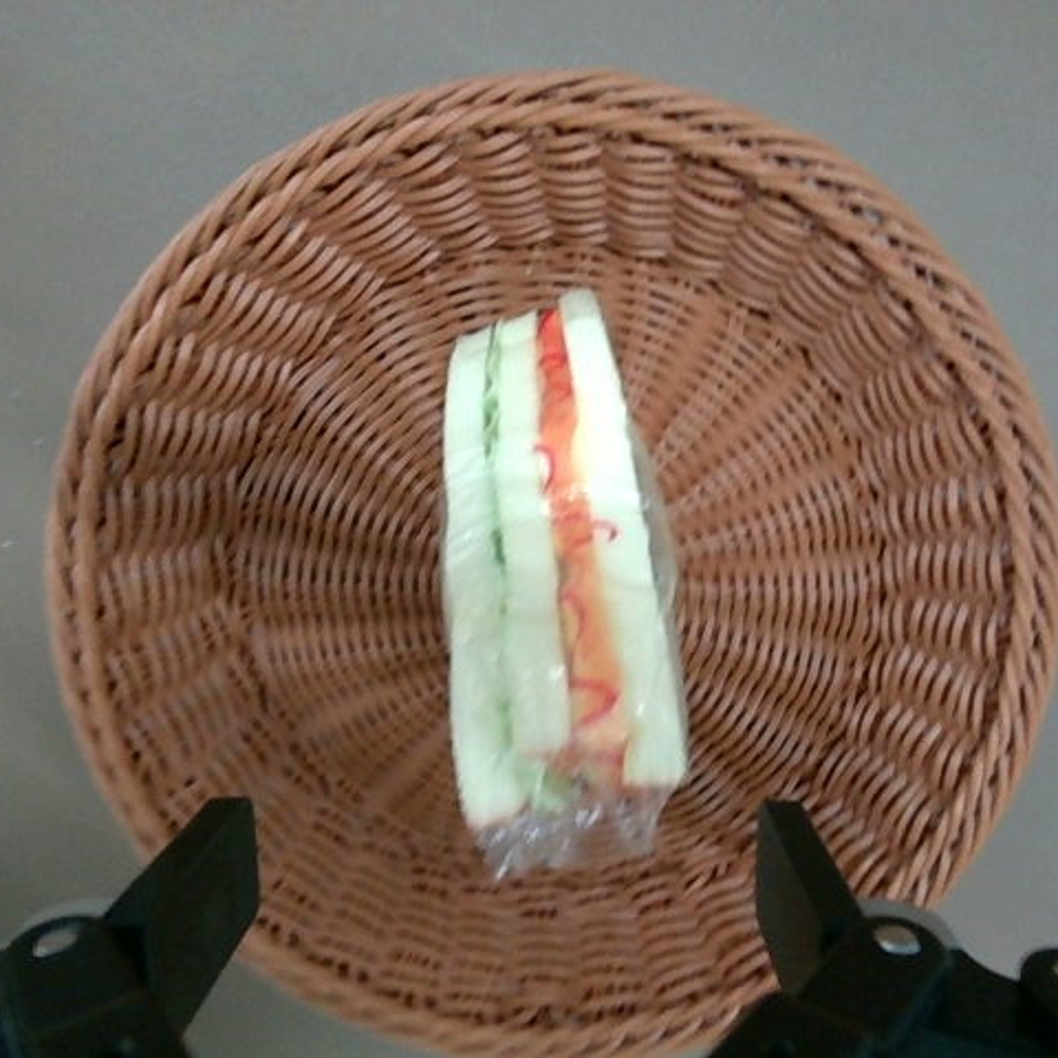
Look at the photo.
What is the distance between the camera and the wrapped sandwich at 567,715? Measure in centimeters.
~17.8 centimeters
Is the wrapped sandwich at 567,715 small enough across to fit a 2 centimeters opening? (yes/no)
No
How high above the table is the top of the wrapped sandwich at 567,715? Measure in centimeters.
~13.4 centimeters
